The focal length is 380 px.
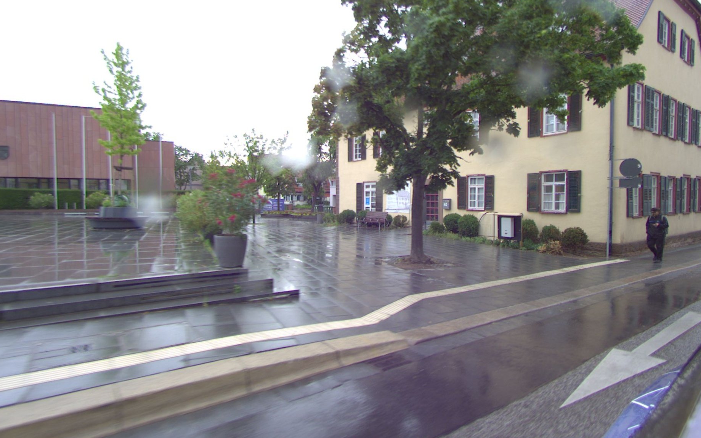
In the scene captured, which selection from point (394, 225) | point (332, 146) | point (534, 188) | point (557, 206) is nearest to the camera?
point (534, 188)

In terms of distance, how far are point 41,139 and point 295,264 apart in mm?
37972

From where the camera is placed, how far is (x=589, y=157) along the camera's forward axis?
13.8 meters

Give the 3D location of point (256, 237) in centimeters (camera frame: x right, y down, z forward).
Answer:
(-412, 76, 1641)

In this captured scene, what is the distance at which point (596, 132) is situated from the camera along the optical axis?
13.6 metres

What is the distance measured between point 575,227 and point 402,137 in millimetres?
7349

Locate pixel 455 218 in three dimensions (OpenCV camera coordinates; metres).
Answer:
(4.78, -0.01, 17.36)

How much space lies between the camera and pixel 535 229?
48.2 feet

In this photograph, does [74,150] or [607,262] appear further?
[74,150]

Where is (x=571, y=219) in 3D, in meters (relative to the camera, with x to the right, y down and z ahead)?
(8.24, 0.02, 14.35)

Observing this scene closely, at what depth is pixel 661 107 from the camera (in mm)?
15191

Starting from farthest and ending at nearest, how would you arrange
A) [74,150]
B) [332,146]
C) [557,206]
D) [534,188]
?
1. [74,150]
2. [332,146]
3. [557,206]
4. [534,188]

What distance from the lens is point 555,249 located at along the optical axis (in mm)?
13381

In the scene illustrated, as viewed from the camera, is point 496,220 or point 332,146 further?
point 332,146

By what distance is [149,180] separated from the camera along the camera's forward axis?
40.4 metres

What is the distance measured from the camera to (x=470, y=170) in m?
17.8

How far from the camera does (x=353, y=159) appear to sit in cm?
2513

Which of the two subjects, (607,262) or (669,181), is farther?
(669,181)

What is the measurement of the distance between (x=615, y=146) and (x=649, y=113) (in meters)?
2.52

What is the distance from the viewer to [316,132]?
9.27 m

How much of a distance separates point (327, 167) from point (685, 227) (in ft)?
79.7

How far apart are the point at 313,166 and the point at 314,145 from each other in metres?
2.19

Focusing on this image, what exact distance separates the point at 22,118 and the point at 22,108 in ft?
2.70
